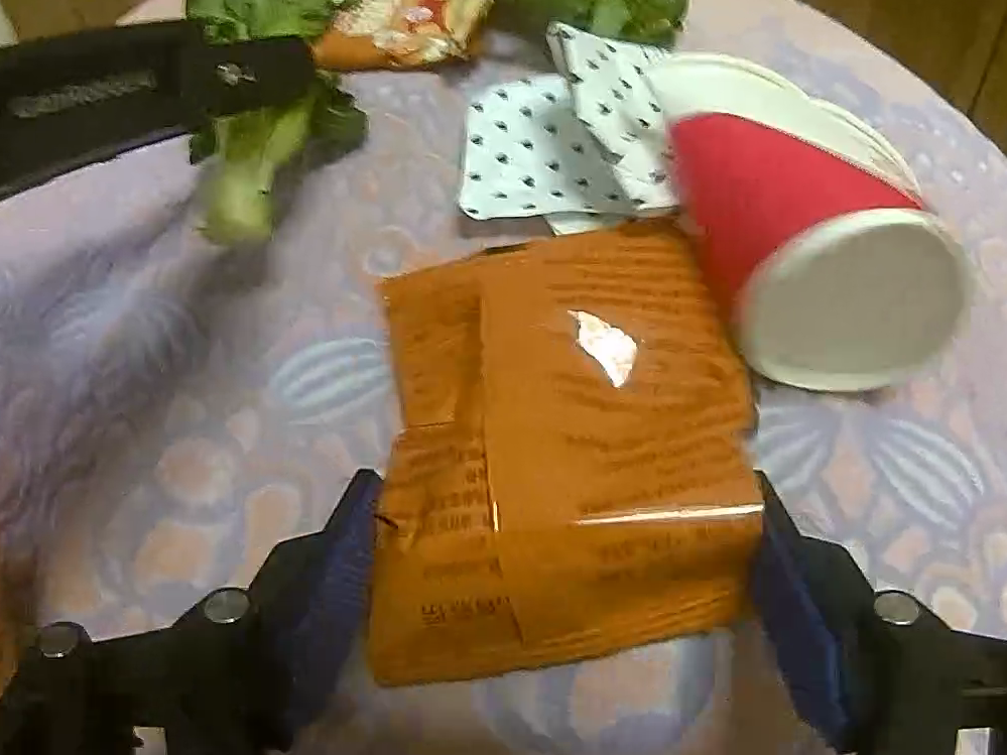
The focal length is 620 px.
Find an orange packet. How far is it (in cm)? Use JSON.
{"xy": [569, 455], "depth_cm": 10.4}
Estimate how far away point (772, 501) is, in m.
0.101
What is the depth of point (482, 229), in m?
0.169
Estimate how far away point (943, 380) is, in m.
0.140
